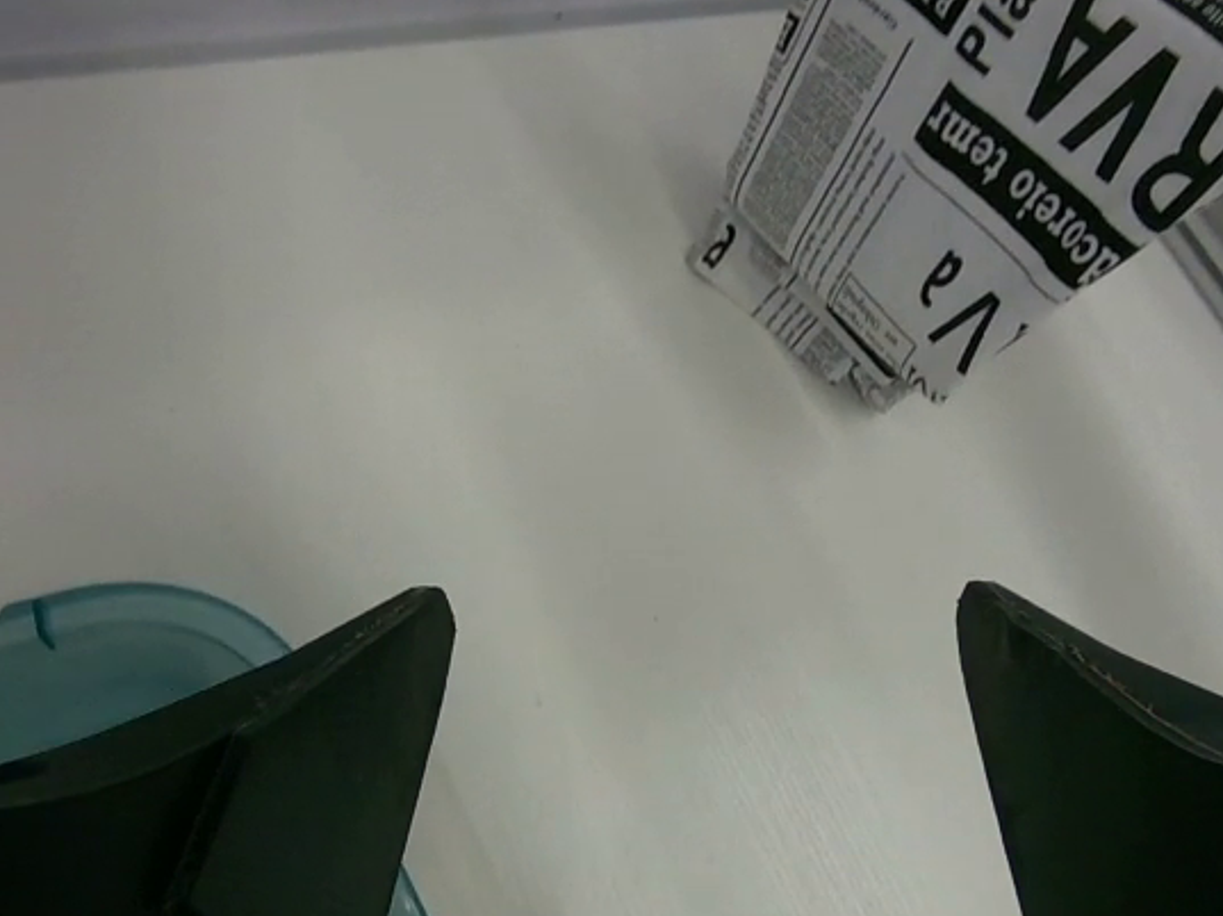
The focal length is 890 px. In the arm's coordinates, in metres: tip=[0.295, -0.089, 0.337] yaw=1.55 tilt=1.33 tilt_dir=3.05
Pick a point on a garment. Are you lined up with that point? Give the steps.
Garment: at (1025, 149)
Going straight down, the gripper lands at: (512, 810)
Error right in the picture ≈ 0.178 m
Error up in the picture ≈ 0.260 m
Picture right, in the arm's axes = (cos(yaw), sin(yaw)) = (cos(1.55), sin(1.55)) = (0.021, 1.000)
Picture up, in the arm's axes = (-sin(yaw), cos(yaw)) = (-1.000, 0.021)
Move = error right * picture right + error up * picture up = 0.178 * (0.021, 1.000) + 0.260 * (-1.000, 0.021) = (-0.256, 0.183) m
Target = tip + move = (0.295, -0.089) + (-0.256, 0.183) = (0.039, 0.094) m
Length of the move = sqrt((-0.256)^2 + 0.183^2) = 0.315 m
Lined up (within 0.02 m)? 0.315 >= 0.02, so no
